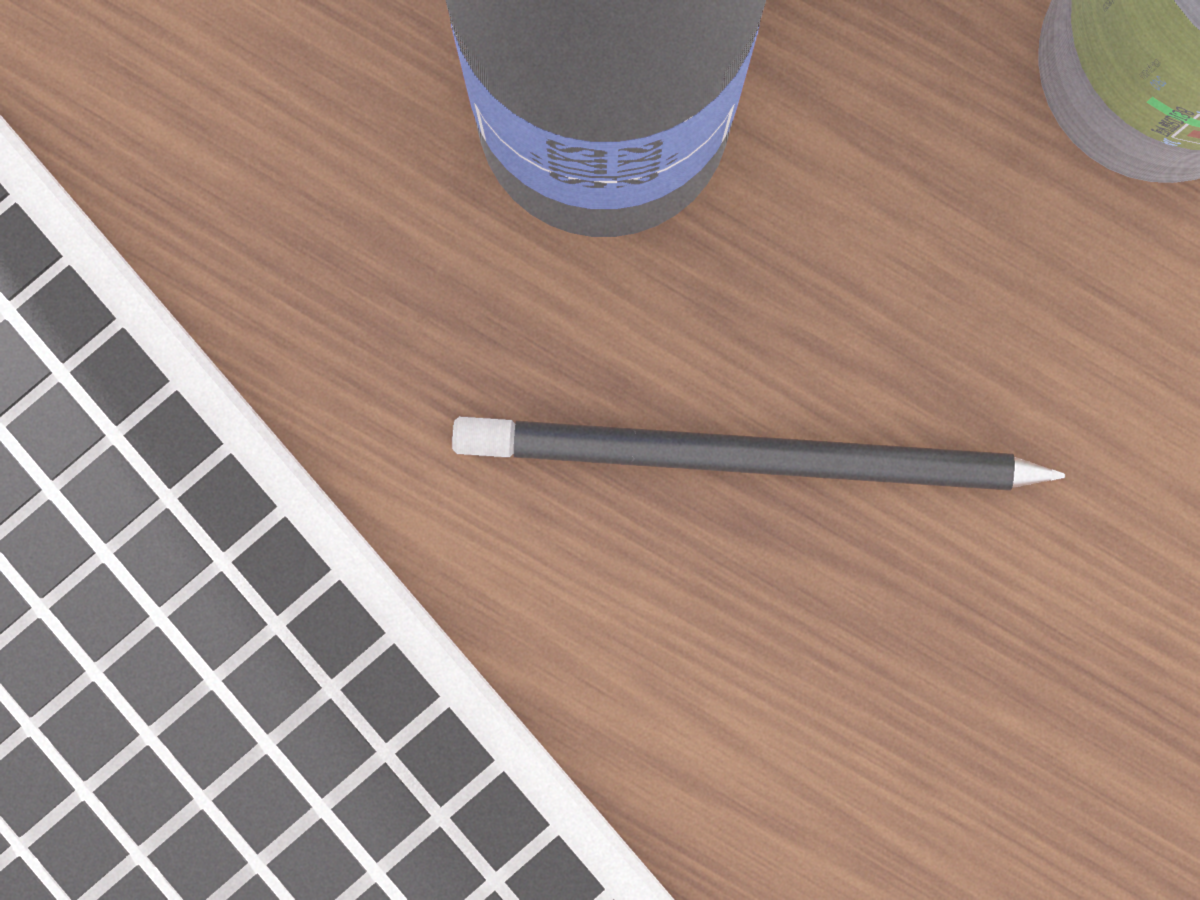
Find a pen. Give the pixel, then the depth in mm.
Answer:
(746, 454), 556 mm

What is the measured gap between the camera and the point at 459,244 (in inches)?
22.38

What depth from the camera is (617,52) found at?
1.350 feet

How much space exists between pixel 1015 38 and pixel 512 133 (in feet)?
0.506

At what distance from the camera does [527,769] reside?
0.546 meters

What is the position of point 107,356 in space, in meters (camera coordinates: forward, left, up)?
(0.549, 0.112, 0.021)

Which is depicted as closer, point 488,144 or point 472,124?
point 488,144

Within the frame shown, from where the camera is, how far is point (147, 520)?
0.550 meters

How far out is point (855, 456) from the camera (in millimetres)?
556

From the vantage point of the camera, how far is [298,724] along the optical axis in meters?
0.547

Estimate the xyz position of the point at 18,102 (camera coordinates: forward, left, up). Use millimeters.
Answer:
(571, 137, 82)

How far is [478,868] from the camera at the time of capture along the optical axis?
545 mm

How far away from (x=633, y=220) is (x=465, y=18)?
128 millimetres

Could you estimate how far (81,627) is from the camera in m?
0.545

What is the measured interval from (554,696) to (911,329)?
120 millimetres

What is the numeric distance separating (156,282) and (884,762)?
0.669ft

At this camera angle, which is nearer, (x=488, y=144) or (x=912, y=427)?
(x=488, y=144)
